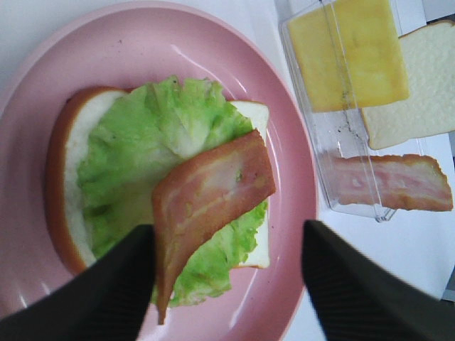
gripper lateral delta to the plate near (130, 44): Left by 0.048 m
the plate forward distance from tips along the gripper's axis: 0.091 m
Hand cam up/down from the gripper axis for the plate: Up
